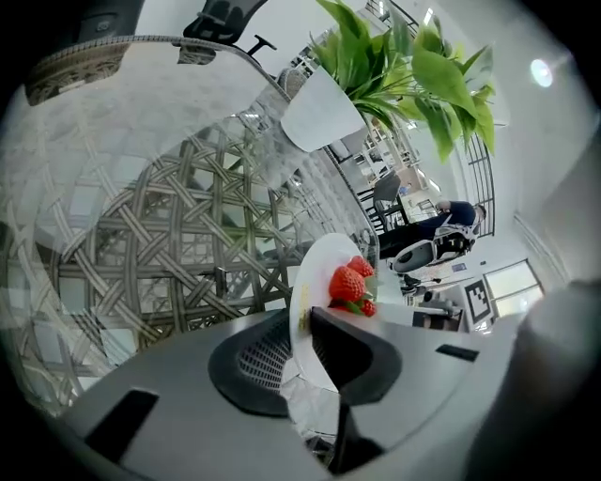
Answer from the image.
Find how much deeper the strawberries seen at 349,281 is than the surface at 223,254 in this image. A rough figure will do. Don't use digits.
three centimetres
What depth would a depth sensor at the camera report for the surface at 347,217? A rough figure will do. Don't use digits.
twenty-eight centimetres
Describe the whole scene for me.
A fisheye view shows dark gripper fingers at a white plate holding red strawberries, next to a glass tabletop over a woven pattern. A leafy plant in a white pot stands on the table. Behind it is a bright room with chairs and a person in the background.
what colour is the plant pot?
White
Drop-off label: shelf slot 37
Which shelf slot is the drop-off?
Slot 37
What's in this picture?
A wrist-camera view of a gripper at a white plate of strawberries, by a glass-topped table with a woven base in an office-like room.
